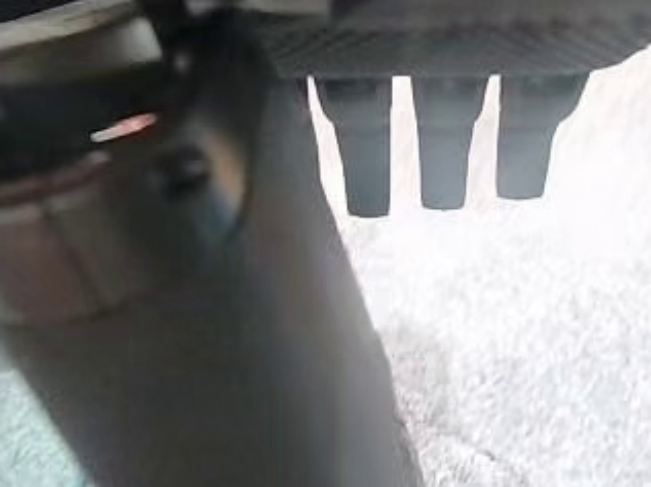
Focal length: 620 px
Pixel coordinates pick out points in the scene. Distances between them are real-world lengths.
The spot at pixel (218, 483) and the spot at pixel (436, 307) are 0.542 m apart.
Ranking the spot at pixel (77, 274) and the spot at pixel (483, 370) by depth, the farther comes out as the spot at pixel (483, 370).
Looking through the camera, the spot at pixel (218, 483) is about 0.073 m away.
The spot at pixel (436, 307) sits 0.600 m from the camera.
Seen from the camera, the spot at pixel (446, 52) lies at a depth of 0.073 m.
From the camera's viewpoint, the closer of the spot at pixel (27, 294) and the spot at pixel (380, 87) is the spot at pixel (27, 294).
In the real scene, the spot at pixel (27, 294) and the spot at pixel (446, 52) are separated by 0.052 m, point to point.
